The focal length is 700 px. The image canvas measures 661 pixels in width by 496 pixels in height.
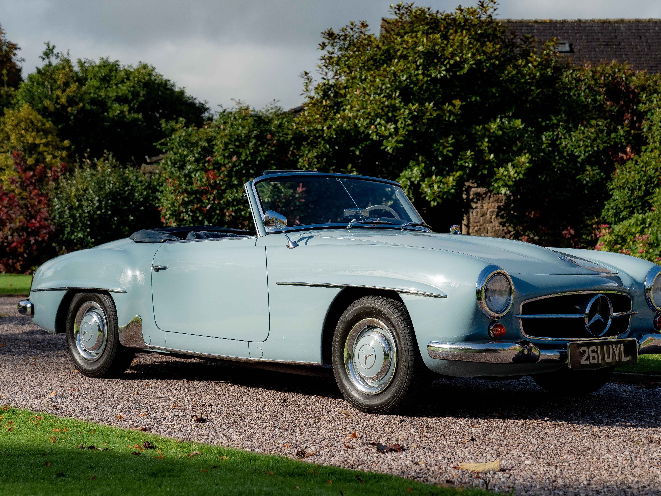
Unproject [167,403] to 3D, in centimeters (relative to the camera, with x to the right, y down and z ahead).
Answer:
(-107, 102, 465)

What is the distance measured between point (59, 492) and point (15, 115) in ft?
88.4

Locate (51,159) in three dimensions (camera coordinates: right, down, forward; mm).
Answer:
(-10053, -3208, 25669)

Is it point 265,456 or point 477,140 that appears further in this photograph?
point 477,140

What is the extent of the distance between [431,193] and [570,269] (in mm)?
9418

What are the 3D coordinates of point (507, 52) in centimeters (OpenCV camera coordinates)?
(365, -404, 1446)

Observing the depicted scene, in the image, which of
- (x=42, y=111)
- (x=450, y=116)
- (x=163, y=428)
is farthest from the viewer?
(x=42, y=111)

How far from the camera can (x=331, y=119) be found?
14.2 m

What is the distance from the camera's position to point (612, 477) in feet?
9.99

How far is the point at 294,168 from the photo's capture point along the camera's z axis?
14.8 m

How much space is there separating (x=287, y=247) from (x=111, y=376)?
2.03 meters

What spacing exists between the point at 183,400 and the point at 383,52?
11106 mm

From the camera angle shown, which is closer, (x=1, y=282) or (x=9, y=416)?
(x=9, y=416)

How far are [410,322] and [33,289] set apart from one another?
12.6ft

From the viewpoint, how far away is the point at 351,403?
424 centimetres

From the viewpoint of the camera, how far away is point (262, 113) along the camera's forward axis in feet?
48.7

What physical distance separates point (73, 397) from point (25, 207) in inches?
683

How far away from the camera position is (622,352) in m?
4.01

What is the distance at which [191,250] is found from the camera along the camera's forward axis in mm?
5172

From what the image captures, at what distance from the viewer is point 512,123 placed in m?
13.7

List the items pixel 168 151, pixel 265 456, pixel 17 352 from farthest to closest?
pixel 168 151 > pixel 17 352 > pixel 265 456

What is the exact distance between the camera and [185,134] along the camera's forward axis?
15.3 m

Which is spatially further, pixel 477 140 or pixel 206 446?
pixel 477 140
